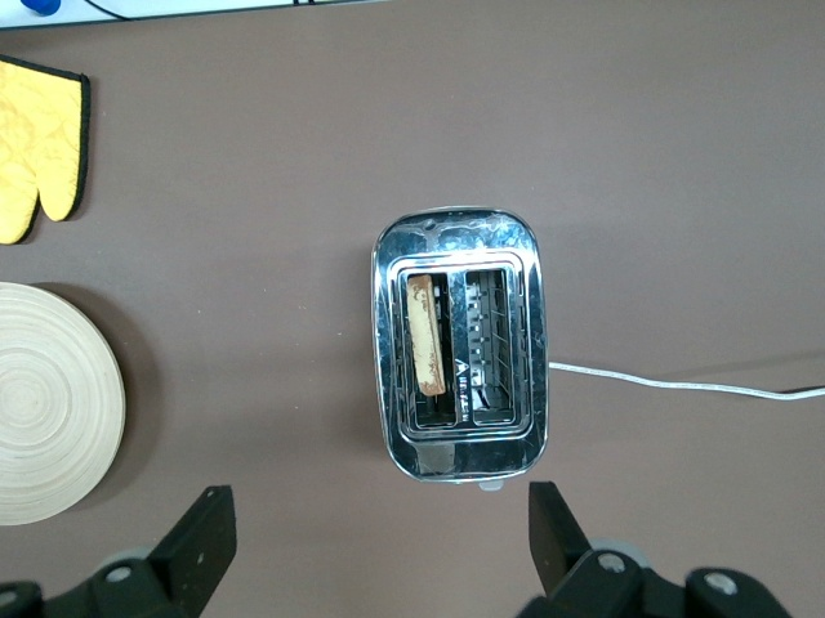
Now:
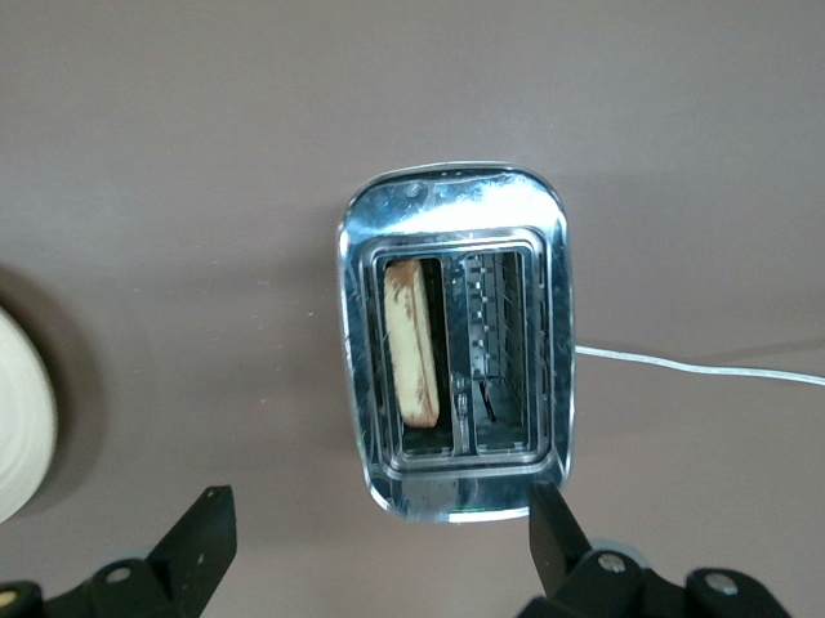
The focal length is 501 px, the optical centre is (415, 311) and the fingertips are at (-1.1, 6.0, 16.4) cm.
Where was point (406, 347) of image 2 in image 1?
[422, 330]
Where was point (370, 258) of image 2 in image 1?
[396, 272]
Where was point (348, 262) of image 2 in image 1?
[379, 275]
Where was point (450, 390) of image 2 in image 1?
[453, 374]
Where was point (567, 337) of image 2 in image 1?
[541, 333]
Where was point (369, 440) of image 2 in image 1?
[390, 413]
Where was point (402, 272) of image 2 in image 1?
[420, 280]
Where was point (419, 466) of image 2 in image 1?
[429, 435]
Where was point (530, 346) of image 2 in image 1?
[513, 340]
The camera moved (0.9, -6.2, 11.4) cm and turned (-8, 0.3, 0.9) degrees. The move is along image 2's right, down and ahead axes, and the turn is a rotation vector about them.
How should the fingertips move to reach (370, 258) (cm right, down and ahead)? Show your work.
In image 1: (396, 272)
Lens distortion: small
With the camera's turn undone = (396, 272) rotated by (8, -0.3, -0.9) degrees = (392, 201)
Shift in y = 201 − 258 = -57 px
Pixels from centre = 201 − 311 = -110 px
Depth = (focal length × move down − pixels from centre × move ahead) ÷ shift = (501 × (-6.2) − (-110) × 11.4) ÷ (-57) = (-3106.2 − (-1254)) ÷ (-57) = -1852.2 ÷ (-57) = 32.5 cm
Right of the camera = (x − centre x) × depth ÷ focal length = (370 − 415) × 32.5 ÷ 501 = -2.9 cm
Down from the camera = (y − centre y) × depth ÷ focal length = (258 − 311) × 32.5 ÷ 501 = -3.4 cm
Offset = (right, down, depth) − fingertips = (-2.9, -3.4, 32.5) − (-1.1, 6.0, 16.4) = (-1.8, -9.4, 16.1) cm
Is that point where the fingertips would close? no
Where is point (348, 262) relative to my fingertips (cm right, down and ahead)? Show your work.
In image 1: (379, 275)
Lens distortion: small
With the camera's turn undone = (379, 275) rotated by (8, -0.3, -0.9) degrees = (374, 204)
Shift in y = 204 − 262 = -58 px
Pixels from centre = 204 − 311 = -107 px
Depth = (focal length × move down − pixels from centre × move ahead) ÷ shift = (501 × (-6.2) − (-107) × 11.4) ÷ (-58) = (-3106.2 − (-1219.8)) ÷ (-58) = -1886.4 ÷ (-58) = 32.5 cm
Right of the camera = (x − centre x) × depth ÷ focal length = (348 − 415) × 32.5 ÷ 501 = -4.3 cm
Down from the camera = (y − centre y) × depth ÷ focal length = (262 − 311) × 32.5 ÷ 501 = -3.2 cm
Offset = (right, down, depth) − fingertips = (-4.3, -3.2, 32.5) − (-1.1, 6.0, 16.4) = (-3.2, -9.2, 16.1) cm
Is that point where the fingertips would close? no
